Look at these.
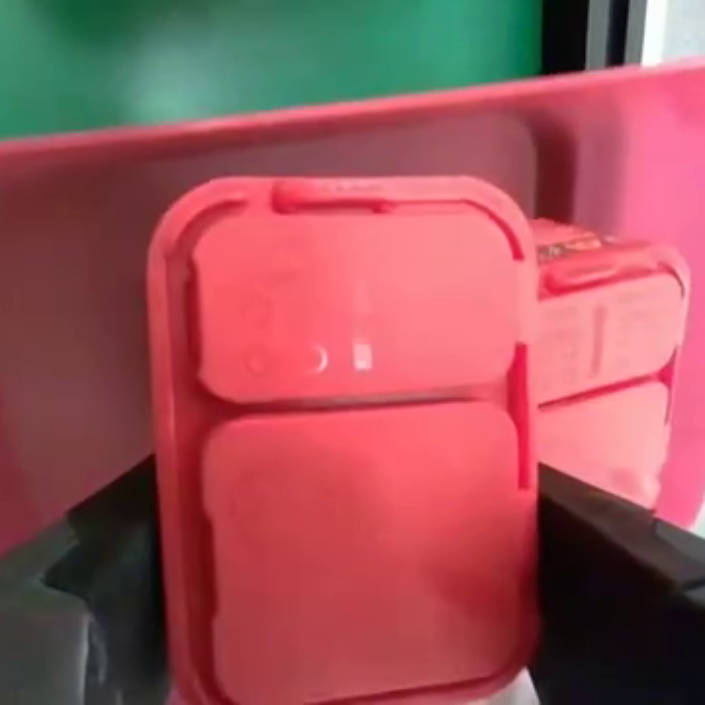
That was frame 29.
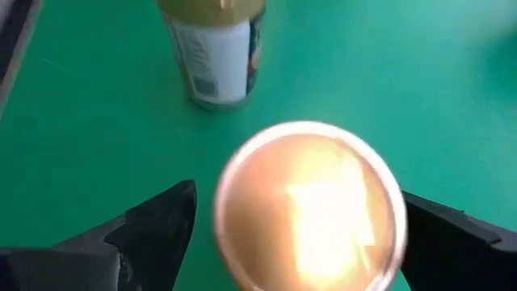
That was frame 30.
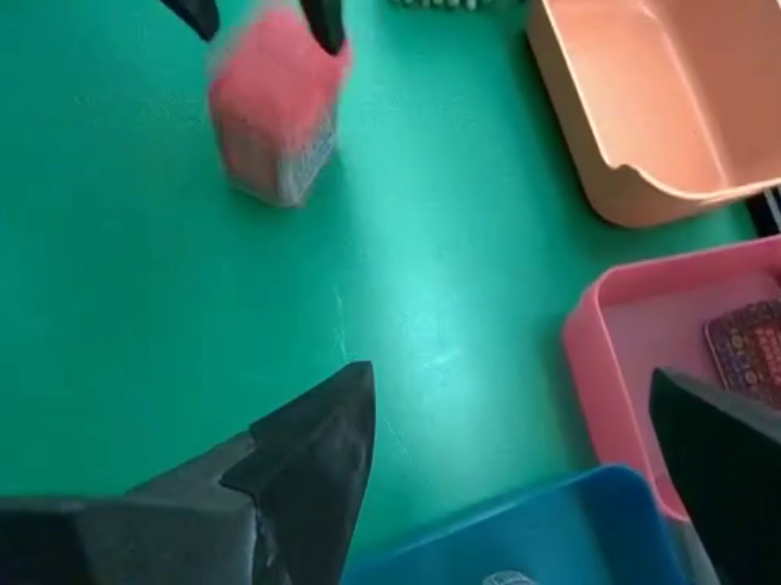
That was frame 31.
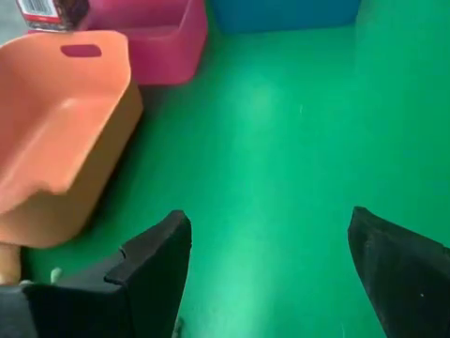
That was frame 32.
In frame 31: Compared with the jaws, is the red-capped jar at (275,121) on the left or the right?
I'm going with left.
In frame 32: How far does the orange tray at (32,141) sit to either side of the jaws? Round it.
Close to 0.24 m to the left.
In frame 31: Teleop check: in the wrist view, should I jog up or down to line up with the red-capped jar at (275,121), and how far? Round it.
Estimate: 0.05 m up.
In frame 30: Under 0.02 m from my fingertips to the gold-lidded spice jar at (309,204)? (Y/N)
N
